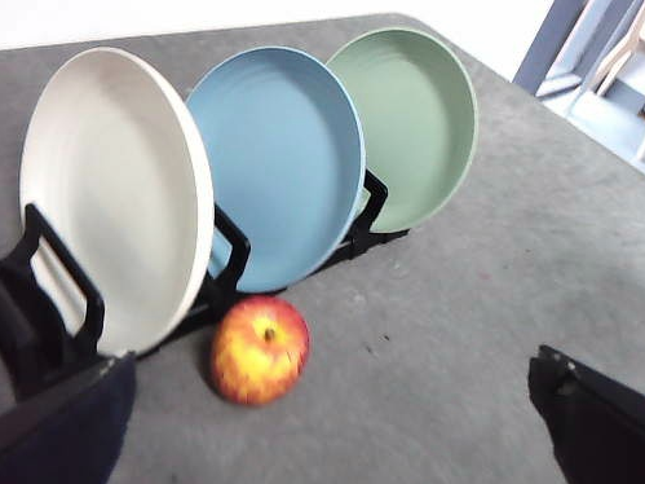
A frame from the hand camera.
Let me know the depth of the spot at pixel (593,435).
Maybe 0.106 m.
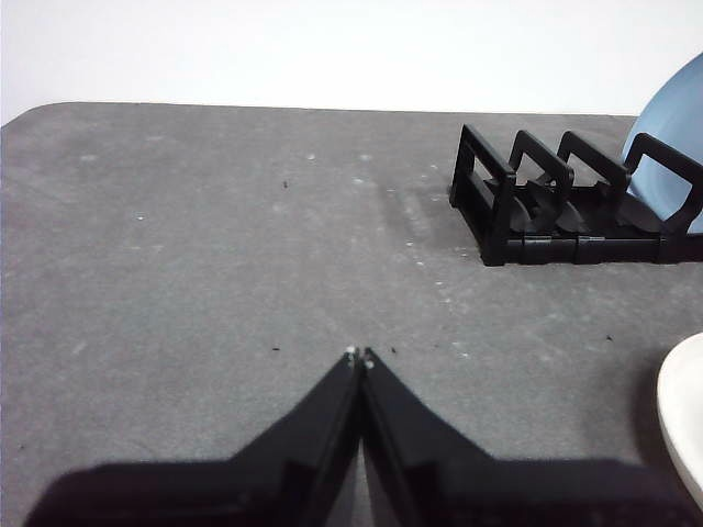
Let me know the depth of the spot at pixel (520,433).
Maybe 0.266 m.
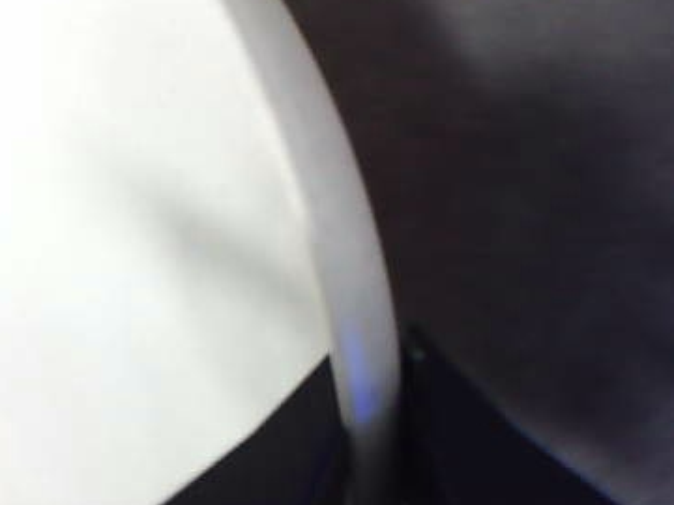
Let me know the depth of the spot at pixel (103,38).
Maybe 0.175 m.
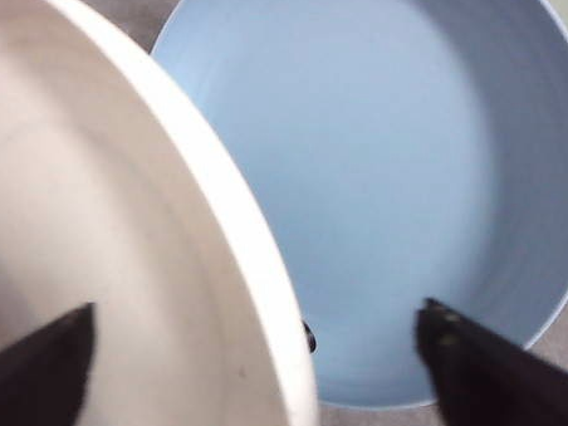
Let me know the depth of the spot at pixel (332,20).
Maybe 0.245 m.
